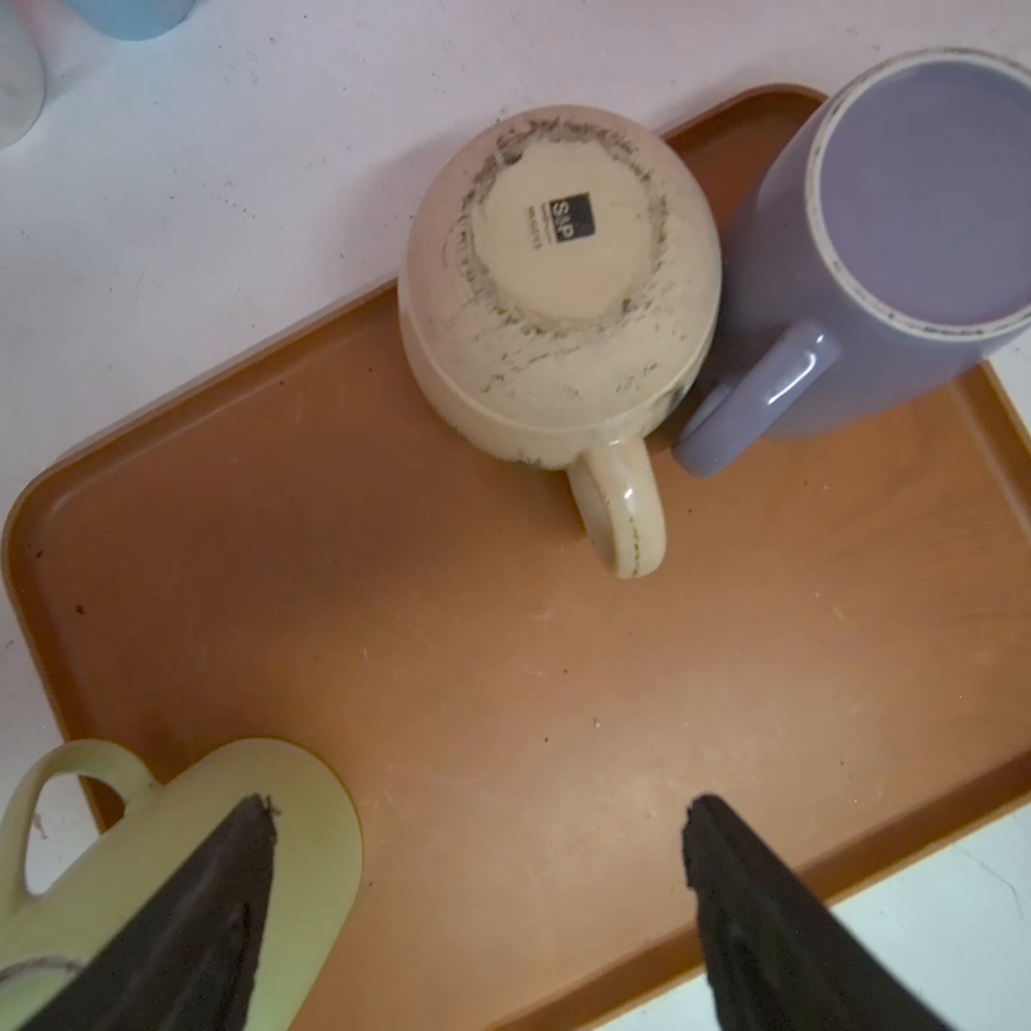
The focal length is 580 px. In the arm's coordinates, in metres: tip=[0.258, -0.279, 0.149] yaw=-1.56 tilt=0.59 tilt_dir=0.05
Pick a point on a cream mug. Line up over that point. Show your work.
Cream mug: at (560, 267)
Going straight down, the gripper lands at: (486, 686)
Gap right in the picture ≈ 0.020 m
Gap up in the picture ≈ 0.114 m
Picture right, in the arm's axes = (cos(yaw), sin(yaw)) = (cos(-1.56), sin(-1.56)) = (0.011, -1.000)
Picture up, in the arm's axes = (-sin(yaw), cos(yaw)) = (1.000, 0.011)
Move = gap right * picture right + gap up * picture up = 0.020 * (0.011, -1.000) + 0.114 * (1.000, 0.011) = (0.114, -0.019) m
Target = tip + move = (0.258, -0.279) + (0.114, -0.019) = (0.372, -0.298) m
Length of the move = sqrt(0.114^2 + (-0.019)^2) = 0.116 m
Lined up already (within 0.02 m)? 0.116 >= 0.02, so no
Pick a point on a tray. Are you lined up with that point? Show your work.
Tray: at (542, 678)
Going straight down, the gripper lands at: (486, 686)
Gap right in the picture ≈ 0.022 m
Gap up in the picture ≈ 0.003 m
Picture right, in the arm's axes = (cos(yaw), sin(yaw)) = (cos(-1.56), sin(-1.56)) = (0.011, -1.000)
Picture up, in the arm's axes = (-sin(yaw), cos(yaw)) = (1.000, 0.011)
Move = gap right * picture right + gap up * picture up = 0.022 * (0.011, -1.000) + 0.003 * (1.000, 0.011) = (0.003, -0.022) m
Target = tip + move = (0.258, -0.279) + (0.003, -0.022) = (0.261, -0.301) m
Length of the move = sqrt(0.003^2 + (-0.022)^2) = 0.022 m
Lined up (within 0.02 m)? 0.022 >= 0.02, so no
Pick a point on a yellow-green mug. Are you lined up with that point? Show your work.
Yellow-green mug: at (131, 847)
Going straight down, the gripper lands at: (486, 686)
Gap right in the picture ≈ -0.099 m
Gap up in the picture ≈ -0.031 m
Picture right, in the arm's axes = (cos(yaw), sin(yaw)) = (cos(-1.56), sin(-1.56)) = (0.011, -1.000)
Picture up, in the arm's axes = (-sin(yaw), cos(yaw)) = (1.000, 0.011)
Move = gap right * picture right + gap up * picture up = -0.099 * (0.011, -1.000) + (-0.031) * (1.000, 0.011) = (-0.032, 0.099) m
Target = tip + move = (0.258, -0.279) + (-0.032, 0.099) = (0.226, -0.180) m
Length of the move = sqrt((-0.032)^2 + 0.099^2) = 0.104 m
Lined up (within 0.02 m)? 0.104 >= 0.02, so no
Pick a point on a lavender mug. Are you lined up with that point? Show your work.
Lavender mug: at (944, 197)
Going straight down, the gripper lands at: (486, 686)
Gap right in the picture ≈ 0.119 m
Gap up in the picture ≈ 0.131 m
Picture right, in the arm's axes = (cos(yaw), sin(yaw)) = (cos(-1.56), sin(-1.56)) = (0.011, -1.000)
Picture up, in the arm's axes = (-sin(yaw), cos(yaw)) = (1.000, 0.011)
Move = gap right * picture right + gap up * picture up = 0.119 * (0.011, -1.000) + 0.131 * (1.000, 0.011) = (0.132, -0.118) m
Target = tip + move = (0.258, -0.279) + (0.132, -0.118) = (0.390, -0.397) m
Length of the move = sqrt(0.132^2 + (-0.118)^2) = 0.177 m
Lined up (within 0.02 m)? 0.177 >= 0.02, so no
